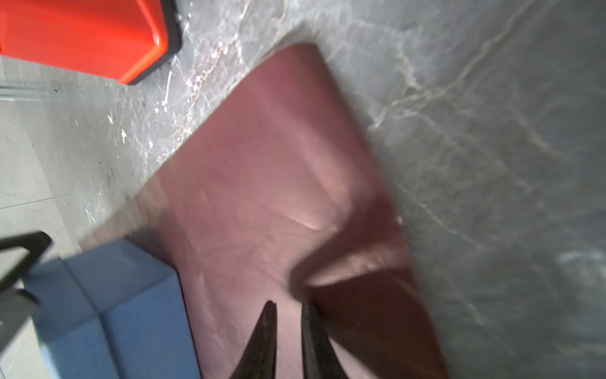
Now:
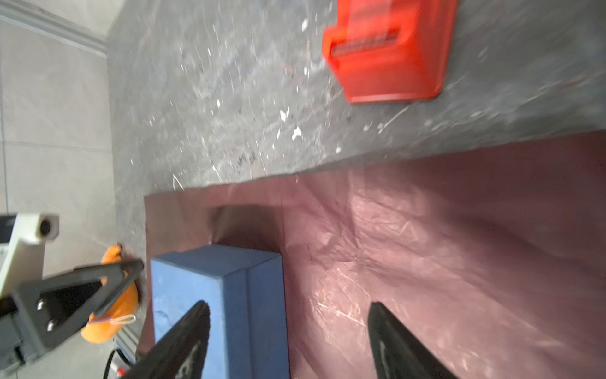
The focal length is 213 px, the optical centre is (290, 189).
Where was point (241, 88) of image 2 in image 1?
[80, 100]
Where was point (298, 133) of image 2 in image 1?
[124, 134]
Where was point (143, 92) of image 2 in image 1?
[41, 129]
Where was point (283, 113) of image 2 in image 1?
[109, 116]
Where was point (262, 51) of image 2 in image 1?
hidden
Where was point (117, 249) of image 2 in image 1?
hidden
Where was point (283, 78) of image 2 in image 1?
[95, 75]
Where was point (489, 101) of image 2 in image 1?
[217, 31]
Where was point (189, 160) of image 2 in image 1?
[86, 190]
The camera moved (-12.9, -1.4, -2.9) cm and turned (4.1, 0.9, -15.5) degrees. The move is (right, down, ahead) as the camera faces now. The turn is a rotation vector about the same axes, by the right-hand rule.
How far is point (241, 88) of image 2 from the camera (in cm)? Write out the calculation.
Same point in image 1: (80, 100)
Lens distortion: small, but non-square pixels can throw off triangulation
Depth ≈ 24.7 cm
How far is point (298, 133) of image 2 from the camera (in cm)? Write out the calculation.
Same point in image 1: (124, 134)
Lens distortion: small
Without the rotation = (124, 134) rotated by (-4.1, -0.9, 15.5) degrees = (141, 107)
Shift in x = 141 - 298 = -157 px
Pixels from centre = 141 - 290 = -149 px
Depth = (focal length × move right - pixels from centre × move ahead) / shift = (213 × (-12.9) - (-149) × (-2.9)) / (-157) = (-2747.7 - 432.1) / (-157) = -3179.8 / (-157) = 20.3 cm
